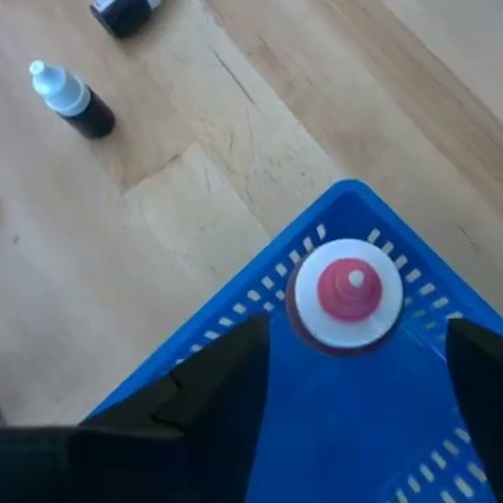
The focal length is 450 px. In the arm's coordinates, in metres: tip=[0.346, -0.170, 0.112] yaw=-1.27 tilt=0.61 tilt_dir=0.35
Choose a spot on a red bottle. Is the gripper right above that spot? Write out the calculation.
Red bottle: at (347, 292)
Where the gripper would land: (360, 335)
Error right in the image ≈ -0.003 m
Error up in the image ≈ 0.009 m
Image right, in the arm's axes = (cos(yaw), sin(yaw)) = (cos(-1.27), sin(-1.27)) = (0.296, -0.955)
Image up, in the arm's axes = (-sin(yaw), cos(yaw)) = (0.955, 0.296)
Move = error right × image right + error up × image up = -0.003 × (0.296, -0.955) + 0.009 × (0.955, 0.296) = (0.008, 0.006) m
Target = tip + move = (0.346, -0.170) + (0.008, 0.006) = (0.354, -0.164) m
Distance to move = √(0.008² + 0.006²) = 0.010 m
Lined up (within 0.02 m)? 0.010 < 0.02, so yes
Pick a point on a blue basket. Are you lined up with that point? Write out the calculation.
Blue basket: at (196, 336)
Where the gripper would land: (360, 335)
Error right in the image ≈ -0.052 m
Error up in the image ≈ 0.004 m
Image right, in the arm's axes = (cos(yaw), sin(yaw)) = (cos(-1.27), sin(-1.27)) = (0.296, -0.955)
Image up, in the arm's axes = (-sin(yaw), cos(yaw)) = (0.955, 0.296)
Move = error right × image right + error up × image up = -0.052 × (0.296, -0.955) + 0.004 × (0.955, 0.296) = (-0.012, 0.051) m
Target = tip + move = (0.346, -0.170) + (-0.012, 0.051) = (0.334, -0.119) m
Distance to move = √((-0.012)² + 0.051²) = 0.052 m
Lined up (within 0.02 m)? 0.052 ≥ 0.02, so no
